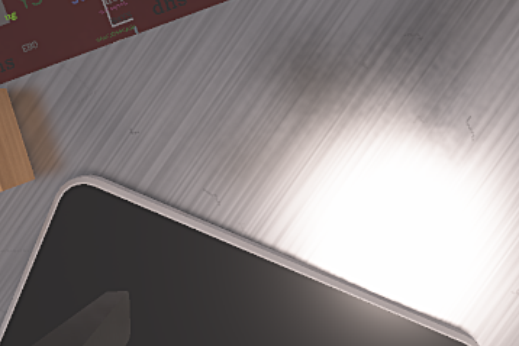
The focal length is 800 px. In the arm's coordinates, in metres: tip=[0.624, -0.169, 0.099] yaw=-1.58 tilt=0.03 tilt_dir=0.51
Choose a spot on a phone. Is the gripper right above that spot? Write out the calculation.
Phone: at (241, 340)
Spot straight below the gripper: (336, 217)
Gap right in the image ≈ -0.031 m
Gap up in the image ≈ -0.036 m
Image right, in the arm's axes = (cos(yaw), sin(yaw)) = (cos(-1.58), sin(-1.58)) = (-0.009, -1.000)
Image up, in the arm's axes = (-sin(yaw), cos(yaw)) = (1.000, -0.009)
Move = gap right · image right + gap up · image up = -0.031 · (-0.009, -1.000) + (-0.036) · (1.000, -0.009) = (-0.036, 0.031) m
Goal = tip + move = (0.624, -0.169) + (-0.036, 0.031) = (0.588, -0.138) m
Length of the move = √((-0.036)² + 0.031²) = 0.048 m
Lined up (within 0.02 m)? 0.048 ≥ 0.02, so no
